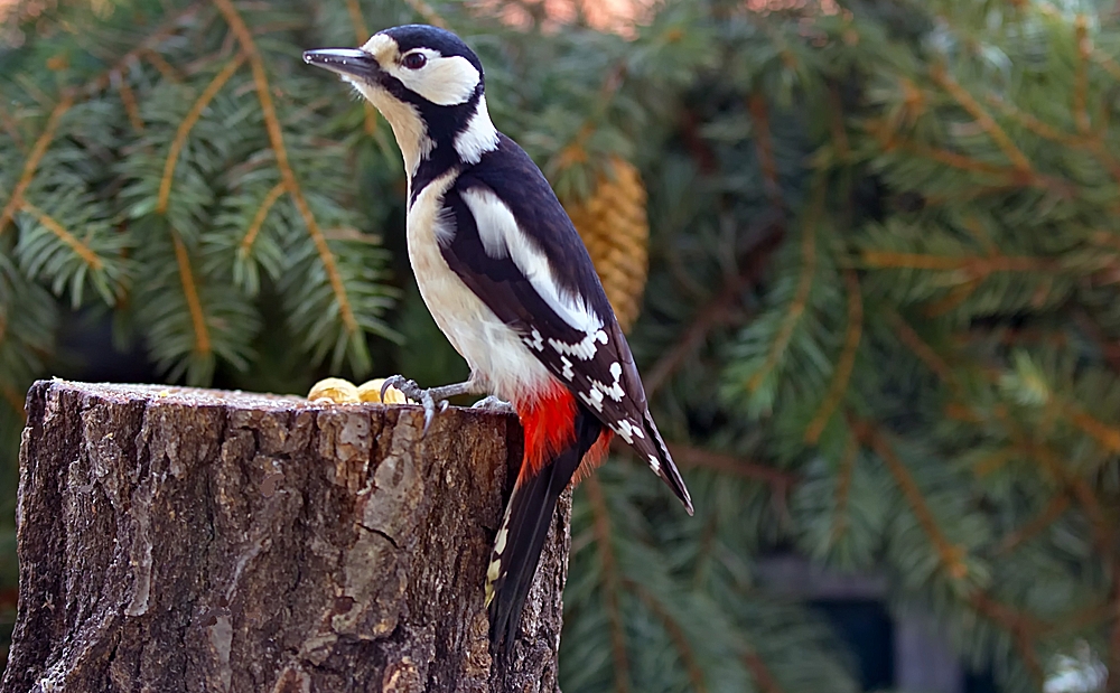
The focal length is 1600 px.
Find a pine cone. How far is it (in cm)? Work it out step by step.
Pixel: (616, 237)
Opposite edges: (612, 159), (627, 329)
Span in pixels = √((627 − 612)² + (329 − 159)²) = 171 px
Actual span ≈ 7.4 cm
Distance = focal length × actual span / span in pixels = 1600 × 7.4 / 171 = 69.2 cm
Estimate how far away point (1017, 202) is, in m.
0.75
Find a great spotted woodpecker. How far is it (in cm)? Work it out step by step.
Pixel: (505, 289)
Opposite edges: (411, 25), (514, 634)
Span in pixels = √((514 − 411)² + (634 − 25)²) = 618 px
Actual span ≈ 21.0 cm
Distance = focal length × actual span / span in pixels = 1600 × 21.0 / 618 = 54.4 cm
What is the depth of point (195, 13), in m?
0.69
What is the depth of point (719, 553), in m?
0.78
